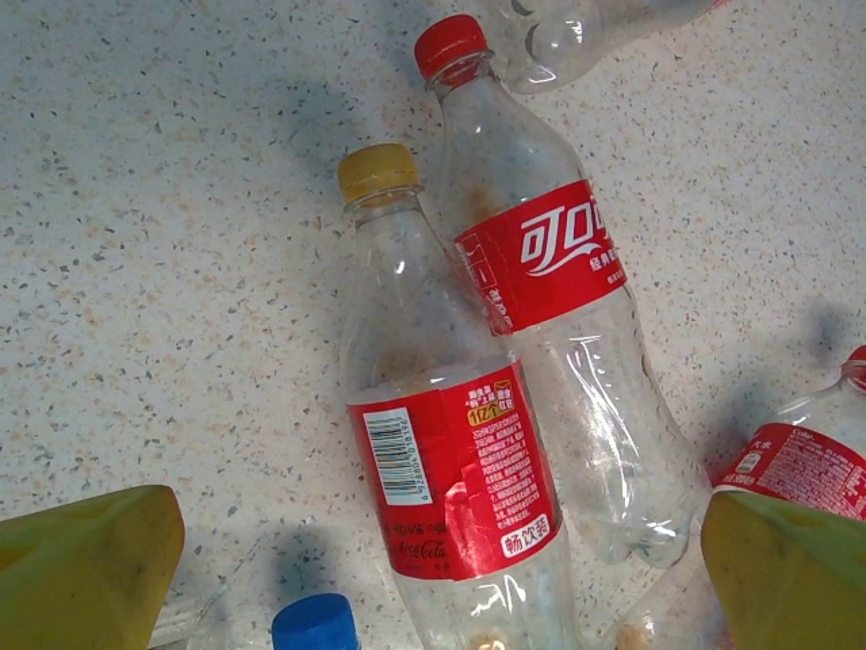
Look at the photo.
### What forward distance along the approach axis separates the fingertips from the bottles at pixel [467, 461] (cm)?
6.8 cm

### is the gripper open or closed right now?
the gripper is open, with its two fingers spread well apart.

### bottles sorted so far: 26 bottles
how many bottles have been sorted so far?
26 bottles have been sorted so far.

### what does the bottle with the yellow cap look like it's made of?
clear plastic

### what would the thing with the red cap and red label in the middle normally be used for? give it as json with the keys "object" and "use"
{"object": "bottle", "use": "holding a drink"}

